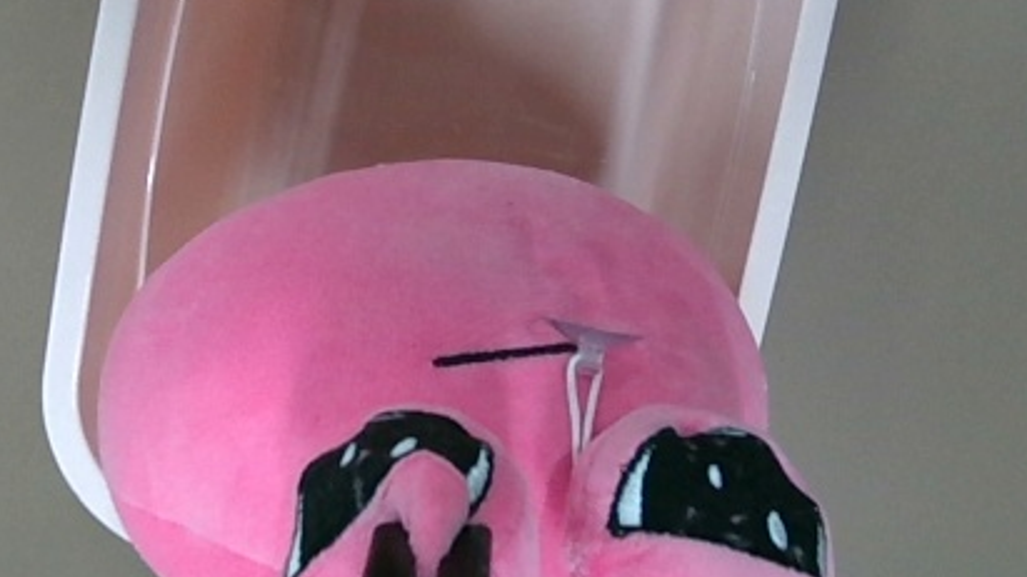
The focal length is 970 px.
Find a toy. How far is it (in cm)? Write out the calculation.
Location: (431, 345)
Opposite edges: (102, 379), (779, 448)
Span in pixels = √((779 - 102)² + (448 - 379)²) = 681 px
Physical span ≈ 14.9 cm
Distance from the camera = focal length · physical span / span in pixels = 970 · 14.9 / 681 = 21.2 cm
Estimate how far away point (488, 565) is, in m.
0.148
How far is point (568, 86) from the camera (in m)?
0.456
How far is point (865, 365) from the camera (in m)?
0.475
